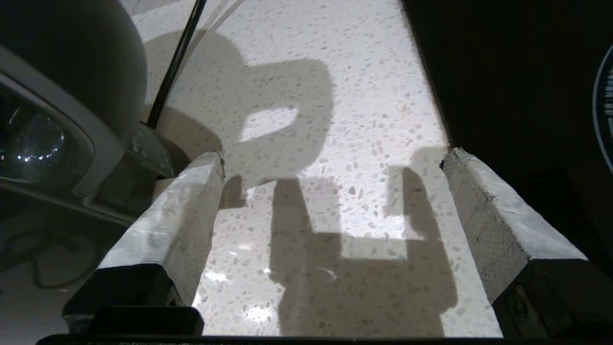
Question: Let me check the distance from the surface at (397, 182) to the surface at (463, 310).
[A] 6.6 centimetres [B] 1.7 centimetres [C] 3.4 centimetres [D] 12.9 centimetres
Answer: [A] 6.6 centimetres

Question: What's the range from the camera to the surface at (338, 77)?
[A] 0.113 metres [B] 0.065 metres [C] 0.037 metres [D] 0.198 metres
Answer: [D] 0.198 metres

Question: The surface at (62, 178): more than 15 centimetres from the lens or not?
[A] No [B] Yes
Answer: [A] No

